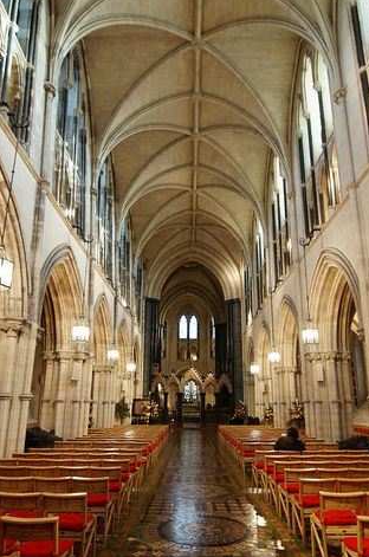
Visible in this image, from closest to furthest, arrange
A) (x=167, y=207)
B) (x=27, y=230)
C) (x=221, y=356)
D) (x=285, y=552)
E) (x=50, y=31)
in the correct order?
1. (x=285, y=552)
2. (x=27, y=230)
3. (x=50, y=31)
4. (x=167, y=207)
5. (x=221, y=356)

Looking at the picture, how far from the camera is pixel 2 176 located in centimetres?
851

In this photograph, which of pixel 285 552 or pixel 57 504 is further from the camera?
pixel 285 552

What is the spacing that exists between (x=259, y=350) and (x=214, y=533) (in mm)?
19081

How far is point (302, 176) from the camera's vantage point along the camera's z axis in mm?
16085

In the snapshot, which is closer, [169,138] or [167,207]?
[169,138]

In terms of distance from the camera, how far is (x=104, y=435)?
13276 mm

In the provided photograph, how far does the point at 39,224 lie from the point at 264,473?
25.5ft

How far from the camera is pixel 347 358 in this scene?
13046 mm

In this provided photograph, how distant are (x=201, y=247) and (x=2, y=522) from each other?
3181 cm

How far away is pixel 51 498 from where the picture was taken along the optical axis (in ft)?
12.3

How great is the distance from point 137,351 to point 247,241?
11.1 metres

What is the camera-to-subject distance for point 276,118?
1711 cm

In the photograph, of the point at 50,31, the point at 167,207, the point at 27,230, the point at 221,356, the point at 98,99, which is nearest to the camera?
the point at 27,230

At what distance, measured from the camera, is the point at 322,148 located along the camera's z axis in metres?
13.7

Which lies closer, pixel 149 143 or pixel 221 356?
pixel 149 143

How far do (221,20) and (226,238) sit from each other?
1817 centimetres

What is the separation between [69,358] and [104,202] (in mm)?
9352

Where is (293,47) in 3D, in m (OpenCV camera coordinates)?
(4.10, -8.53, 15.69)

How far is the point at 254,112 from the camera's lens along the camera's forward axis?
699 inches

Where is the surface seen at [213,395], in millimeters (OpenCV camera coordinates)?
(2681, 10822, 35925)

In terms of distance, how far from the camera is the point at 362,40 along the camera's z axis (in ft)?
35.7

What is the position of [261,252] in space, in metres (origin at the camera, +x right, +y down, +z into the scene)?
(4.75, -1.53, 24.60)
